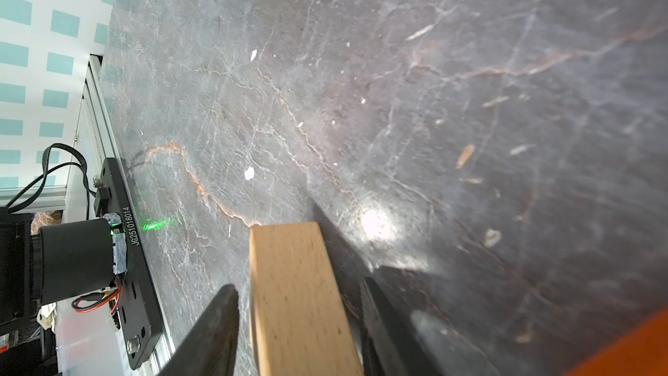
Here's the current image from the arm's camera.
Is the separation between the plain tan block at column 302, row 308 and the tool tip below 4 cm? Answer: yes
